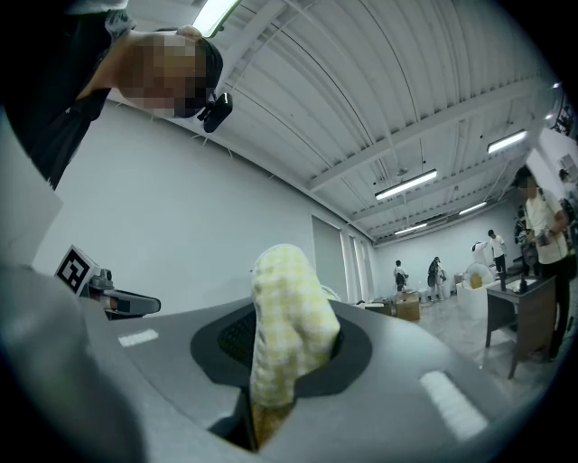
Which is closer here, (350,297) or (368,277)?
(350,297)

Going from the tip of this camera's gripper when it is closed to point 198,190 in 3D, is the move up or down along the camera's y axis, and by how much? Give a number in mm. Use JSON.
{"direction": "up", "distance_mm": 452}

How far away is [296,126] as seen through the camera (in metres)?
1.438

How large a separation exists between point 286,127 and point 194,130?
1.085 m

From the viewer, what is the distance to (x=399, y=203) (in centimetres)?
265.9

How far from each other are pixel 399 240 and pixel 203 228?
506.3 centimetres

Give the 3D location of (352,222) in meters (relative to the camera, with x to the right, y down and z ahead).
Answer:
(1.733, -0.196, 3.506)

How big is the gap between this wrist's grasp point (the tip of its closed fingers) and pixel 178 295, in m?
1.212

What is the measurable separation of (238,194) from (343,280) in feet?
8.813

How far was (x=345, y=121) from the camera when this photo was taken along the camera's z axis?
4.406 ft

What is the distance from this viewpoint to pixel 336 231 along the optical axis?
10.928ft

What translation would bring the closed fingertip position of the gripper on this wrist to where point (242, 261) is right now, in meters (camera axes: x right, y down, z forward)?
(-0.454, 0.264, 1.212)

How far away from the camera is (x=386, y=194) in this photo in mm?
2098

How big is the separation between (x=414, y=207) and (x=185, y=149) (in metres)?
4.855

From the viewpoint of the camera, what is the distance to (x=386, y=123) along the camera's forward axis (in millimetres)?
1201

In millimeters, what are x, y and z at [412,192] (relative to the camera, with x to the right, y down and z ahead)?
(2799, -859, 2424)

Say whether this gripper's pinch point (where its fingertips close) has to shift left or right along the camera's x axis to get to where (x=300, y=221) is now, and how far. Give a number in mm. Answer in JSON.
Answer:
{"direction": "right", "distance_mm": 197}

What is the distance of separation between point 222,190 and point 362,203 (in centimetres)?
297.7

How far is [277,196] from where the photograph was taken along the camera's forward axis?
2.014 m

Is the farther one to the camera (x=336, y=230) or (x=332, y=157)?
(x=336, y=230)

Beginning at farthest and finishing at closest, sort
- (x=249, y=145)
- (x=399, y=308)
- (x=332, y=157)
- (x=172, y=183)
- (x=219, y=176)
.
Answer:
(x=399, y=308), (x=332, y=157), (x=249, y=145), (x=219, y=176), (x=172, y=183)

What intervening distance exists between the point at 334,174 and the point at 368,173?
0.735 metres

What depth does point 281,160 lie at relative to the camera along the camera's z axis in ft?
6.359

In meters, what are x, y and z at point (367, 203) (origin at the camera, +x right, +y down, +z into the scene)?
(1.896, -0.654, 3.016)

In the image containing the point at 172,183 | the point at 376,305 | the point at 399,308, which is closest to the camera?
the point at 172,183

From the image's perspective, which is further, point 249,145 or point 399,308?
point 399,308

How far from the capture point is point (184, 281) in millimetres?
908
